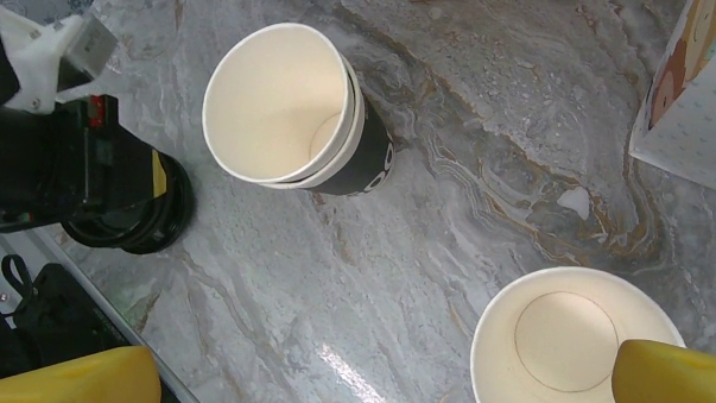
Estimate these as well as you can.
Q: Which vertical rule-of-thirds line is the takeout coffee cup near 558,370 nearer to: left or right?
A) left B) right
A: B
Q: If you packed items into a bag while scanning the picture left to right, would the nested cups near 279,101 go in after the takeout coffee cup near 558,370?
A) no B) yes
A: A
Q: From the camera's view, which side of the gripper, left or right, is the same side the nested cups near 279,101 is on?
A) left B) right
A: A
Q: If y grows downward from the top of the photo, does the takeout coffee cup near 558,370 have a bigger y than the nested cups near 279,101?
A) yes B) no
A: A
